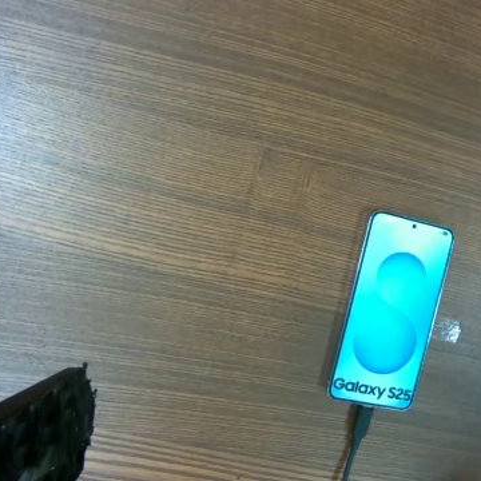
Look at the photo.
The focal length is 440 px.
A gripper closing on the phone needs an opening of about 6.8 centimeters.
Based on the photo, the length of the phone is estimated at 14.6 centimeters.
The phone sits 32.8 centimeters from the camera.
